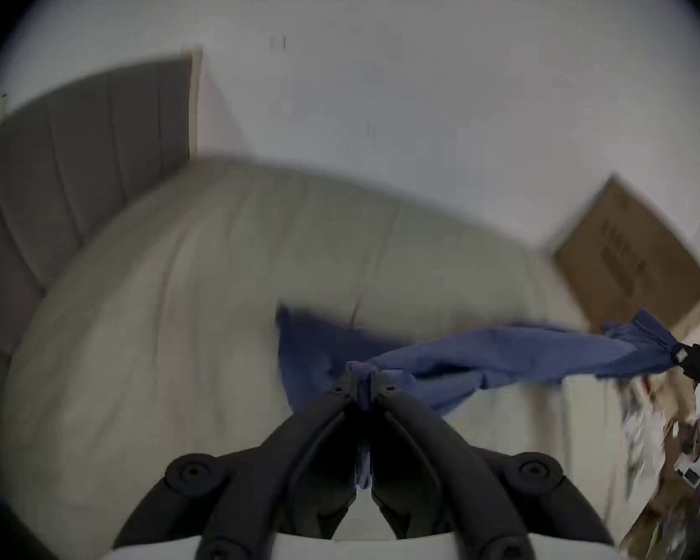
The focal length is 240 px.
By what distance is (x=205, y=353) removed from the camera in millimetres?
251

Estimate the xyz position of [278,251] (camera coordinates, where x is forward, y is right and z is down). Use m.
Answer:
(0.395, -0.121, -0.048)

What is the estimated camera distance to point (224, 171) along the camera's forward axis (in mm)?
540

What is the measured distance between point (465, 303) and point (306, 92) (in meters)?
0.680

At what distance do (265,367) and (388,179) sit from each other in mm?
658

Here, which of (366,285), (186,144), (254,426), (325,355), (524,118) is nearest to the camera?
(254,426)

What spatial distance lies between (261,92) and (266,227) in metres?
0.472

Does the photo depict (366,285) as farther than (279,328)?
Yes

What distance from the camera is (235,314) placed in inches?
11.71

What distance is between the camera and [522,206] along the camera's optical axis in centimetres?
69.8

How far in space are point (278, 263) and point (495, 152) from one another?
2.318ft

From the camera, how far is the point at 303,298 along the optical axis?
0.345 m

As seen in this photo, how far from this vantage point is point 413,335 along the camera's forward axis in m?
0.348

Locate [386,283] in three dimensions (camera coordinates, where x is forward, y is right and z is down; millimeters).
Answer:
(406, 63, 7)

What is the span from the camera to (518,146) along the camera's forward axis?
21.67 inches

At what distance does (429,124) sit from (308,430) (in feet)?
2.431

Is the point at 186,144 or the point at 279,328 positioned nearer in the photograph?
the point at 279,328

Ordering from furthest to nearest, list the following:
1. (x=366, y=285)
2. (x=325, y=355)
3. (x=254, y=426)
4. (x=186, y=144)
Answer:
(x=186, y=144) → (x=366, y=285) → (x=325, y=355) → (x=254, y=426)

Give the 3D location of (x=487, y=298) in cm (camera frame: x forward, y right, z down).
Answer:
(45.2, 29.0, 4.1)

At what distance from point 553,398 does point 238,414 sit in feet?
1.746

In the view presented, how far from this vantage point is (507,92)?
43.8cm

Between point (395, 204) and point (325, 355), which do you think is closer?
point (325, 355)

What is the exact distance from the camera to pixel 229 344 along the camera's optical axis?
10.58 inches
